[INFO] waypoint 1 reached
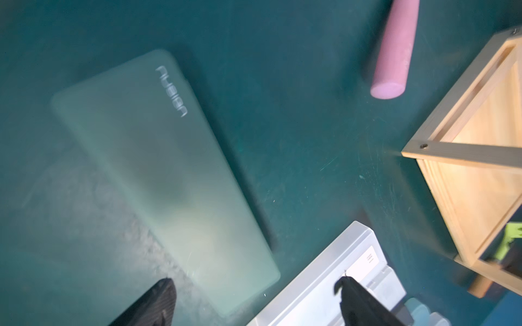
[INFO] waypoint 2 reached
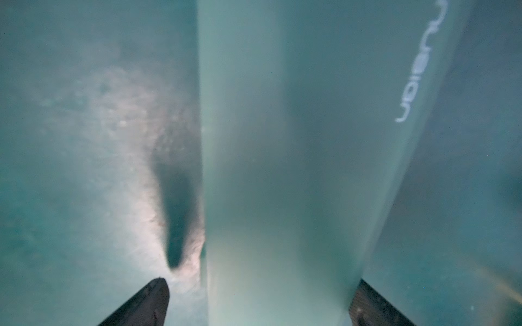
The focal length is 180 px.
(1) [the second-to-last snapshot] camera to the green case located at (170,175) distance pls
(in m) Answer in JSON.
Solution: {"estimate_m": 0.127}
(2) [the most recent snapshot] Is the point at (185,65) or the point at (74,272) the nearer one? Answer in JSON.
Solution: {"estimate": "point at (185,65)"}
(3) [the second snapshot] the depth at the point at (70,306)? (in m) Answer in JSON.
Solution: {"estimate_m": 0.104}
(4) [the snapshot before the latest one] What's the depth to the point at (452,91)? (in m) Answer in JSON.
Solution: {"estimate_m": 0.211}
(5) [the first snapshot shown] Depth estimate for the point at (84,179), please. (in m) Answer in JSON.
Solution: {"estimate_m": 0.127}
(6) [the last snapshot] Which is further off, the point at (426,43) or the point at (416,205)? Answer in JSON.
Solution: {"estimate": "point at (416,205)"}
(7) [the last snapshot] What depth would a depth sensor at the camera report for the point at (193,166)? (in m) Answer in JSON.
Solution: {"estimate_m": 0.079}
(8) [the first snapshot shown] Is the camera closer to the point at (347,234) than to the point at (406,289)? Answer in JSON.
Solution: {"estimate": true}
